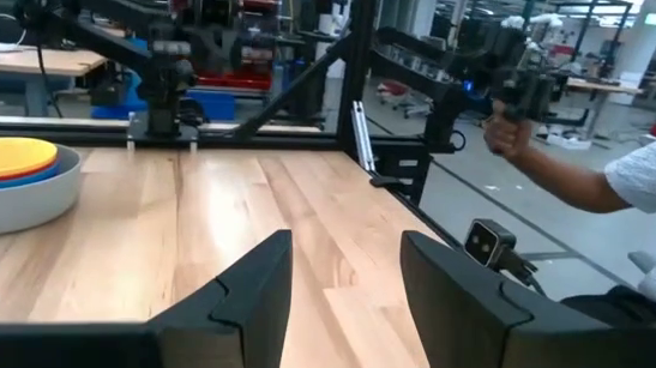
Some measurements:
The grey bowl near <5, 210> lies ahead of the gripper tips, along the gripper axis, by 27 centimeters.
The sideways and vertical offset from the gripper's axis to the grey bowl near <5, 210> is 33 centimeters to the left and 11 centimeters down.
